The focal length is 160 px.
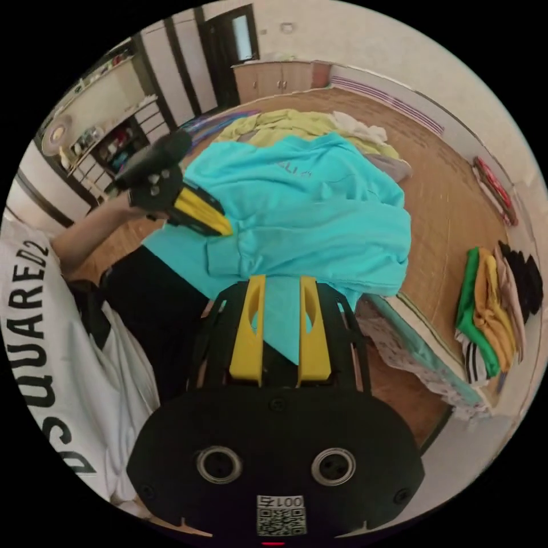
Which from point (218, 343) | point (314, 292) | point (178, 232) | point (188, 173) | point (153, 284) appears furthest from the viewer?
point (188, 173)

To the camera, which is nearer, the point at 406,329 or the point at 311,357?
the point at 311,357

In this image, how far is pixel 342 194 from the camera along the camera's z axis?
322mm

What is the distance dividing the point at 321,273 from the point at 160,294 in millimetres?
300

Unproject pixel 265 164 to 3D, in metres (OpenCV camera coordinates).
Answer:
(-0.027, -0.300, 0.361)

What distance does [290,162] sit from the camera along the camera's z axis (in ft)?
1.207

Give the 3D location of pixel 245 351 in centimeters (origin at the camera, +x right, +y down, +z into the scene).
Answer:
(-1.3, 3.3, 6.7)

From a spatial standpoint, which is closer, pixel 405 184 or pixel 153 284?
pixel 153 284

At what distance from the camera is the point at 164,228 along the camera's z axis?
311 millimetres

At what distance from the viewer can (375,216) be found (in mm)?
278

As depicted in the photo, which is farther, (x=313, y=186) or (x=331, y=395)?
(x=313, y=186)

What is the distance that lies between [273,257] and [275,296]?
0.076m

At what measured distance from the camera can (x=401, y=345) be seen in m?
0.360

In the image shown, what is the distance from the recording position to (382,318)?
355 millimetres

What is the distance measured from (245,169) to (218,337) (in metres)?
0.423

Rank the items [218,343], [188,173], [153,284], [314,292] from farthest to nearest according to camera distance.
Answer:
[188,173] → [153,284] → [314,292] → [218,343]

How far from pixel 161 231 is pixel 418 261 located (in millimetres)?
652

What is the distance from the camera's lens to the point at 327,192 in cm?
32.9

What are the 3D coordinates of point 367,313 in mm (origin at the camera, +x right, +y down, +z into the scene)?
(260, 98, 399)

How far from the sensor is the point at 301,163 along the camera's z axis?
14.81 inches

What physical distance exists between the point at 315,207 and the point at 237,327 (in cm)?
30.2

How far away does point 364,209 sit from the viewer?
28.1 cm

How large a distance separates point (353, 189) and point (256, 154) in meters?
0.268
